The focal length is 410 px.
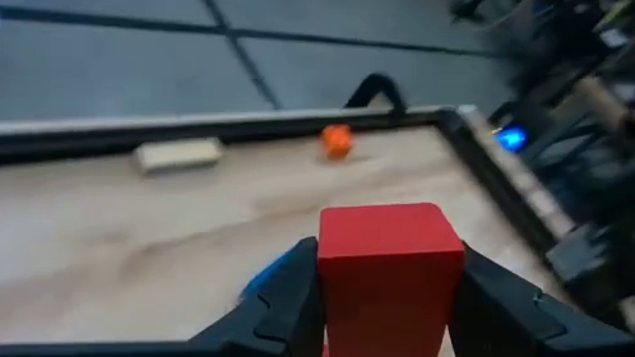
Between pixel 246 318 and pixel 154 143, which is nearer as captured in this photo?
pixel 246 318

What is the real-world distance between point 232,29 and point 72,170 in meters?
2.110

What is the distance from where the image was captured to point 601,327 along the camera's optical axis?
5.8 centimetres

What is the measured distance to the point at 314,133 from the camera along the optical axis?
54.0 centimetres

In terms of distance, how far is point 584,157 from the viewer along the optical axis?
283.5 cm

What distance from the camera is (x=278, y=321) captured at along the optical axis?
0.212 feet

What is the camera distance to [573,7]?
4075 mm

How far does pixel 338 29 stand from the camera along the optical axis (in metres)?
2.951

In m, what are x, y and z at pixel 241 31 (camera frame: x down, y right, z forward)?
(-0.812, -0.415, 2.328)

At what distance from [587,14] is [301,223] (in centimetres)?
469.2

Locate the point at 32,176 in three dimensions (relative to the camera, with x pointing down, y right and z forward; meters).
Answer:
(-0.001, -0.227, 0.341)

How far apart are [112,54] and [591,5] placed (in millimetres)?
4297

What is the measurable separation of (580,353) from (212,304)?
327mm

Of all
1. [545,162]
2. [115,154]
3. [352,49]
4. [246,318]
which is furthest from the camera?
[352,49]

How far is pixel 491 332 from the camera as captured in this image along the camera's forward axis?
0.071 metres

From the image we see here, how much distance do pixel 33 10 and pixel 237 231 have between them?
180.9 centimetres

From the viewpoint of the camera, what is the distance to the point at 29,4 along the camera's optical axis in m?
1.714

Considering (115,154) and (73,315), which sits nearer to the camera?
(73,315)

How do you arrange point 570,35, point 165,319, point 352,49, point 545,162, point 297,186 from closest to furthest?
point 165,319, point 297,186, point 545,162, point 352,49, point 570,35

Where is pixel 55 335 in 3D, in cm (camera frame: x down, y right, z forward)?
(10.5, -17.4, 28.0)

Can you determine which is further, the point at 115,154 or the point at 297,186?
the point at 297,186

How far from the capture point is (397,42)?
333.0cm

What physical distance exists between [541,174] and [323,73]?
1.488m
